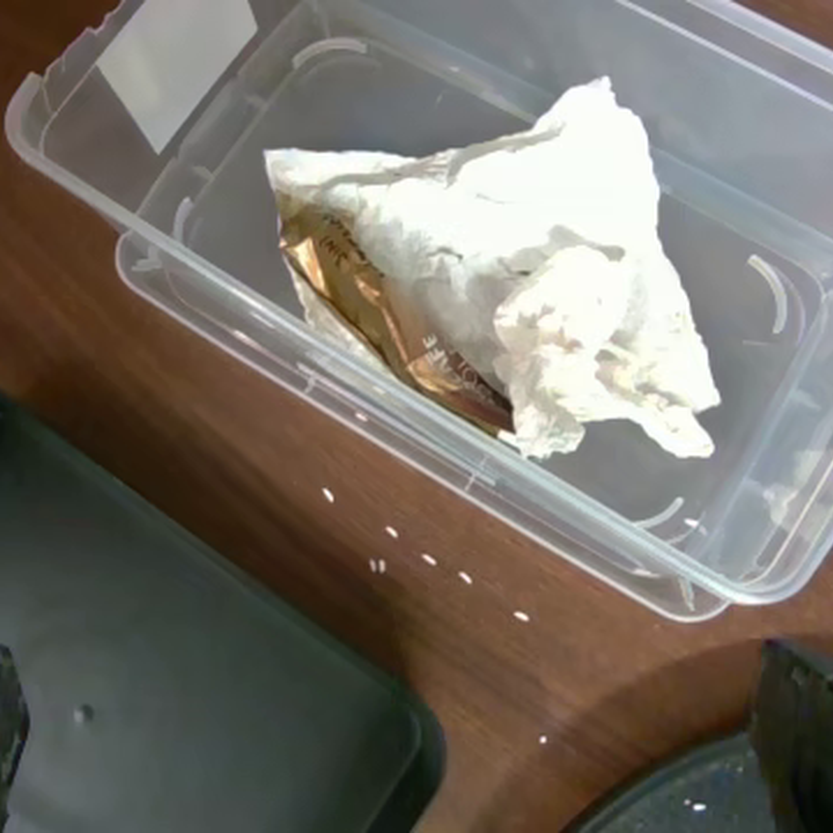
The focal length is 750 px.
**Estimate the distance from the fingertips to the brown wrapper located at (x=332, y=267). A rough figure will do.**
Approximately 26 cm.

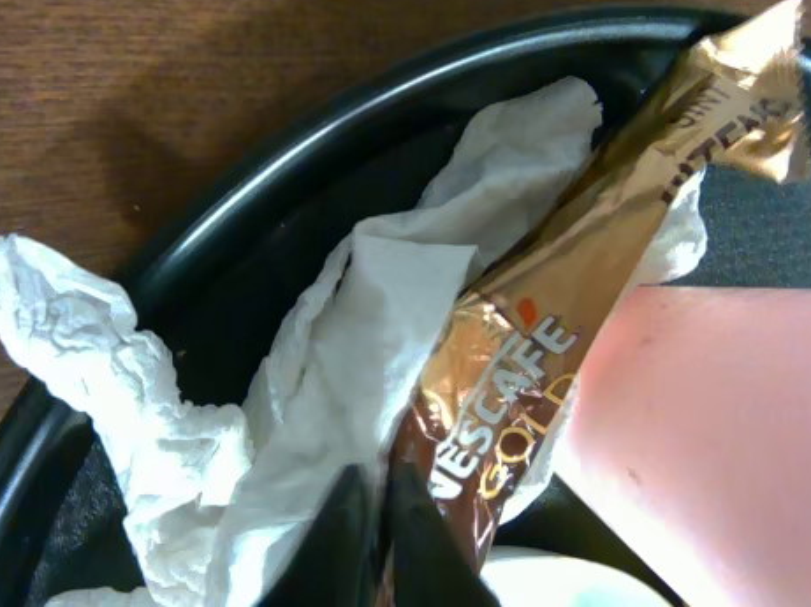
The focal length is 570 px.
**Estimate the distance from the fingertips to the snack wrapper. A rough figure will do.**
Approximately 11 cm.

